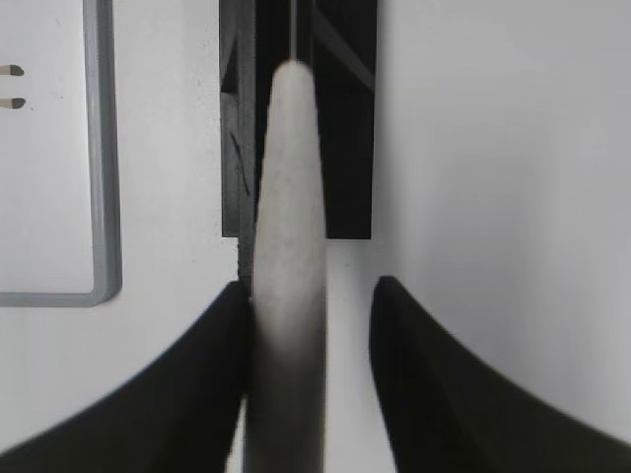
Range to the spot at pixel [351, 290]?
Answer:
26.0 centimeters.
Please identify which of the spot at pixel [10, 360] and the spot at pixel [247, 428] is nearest the camera.
Answer:
The spot at pixel [247, 428].
Which of the spot at pixel [311, 124] and the spot at pixel [365, 235] is at the front, depth-wise?
Answer:
The spot at pixel [311, 124].
Estimate the distance from the camera to the spot at pixel [339, 256].
Answer:
25.8 centimeters.
Find the distance between the spot at pixel [341, 336] and the camera.
Answer:
26.3 centimeters.
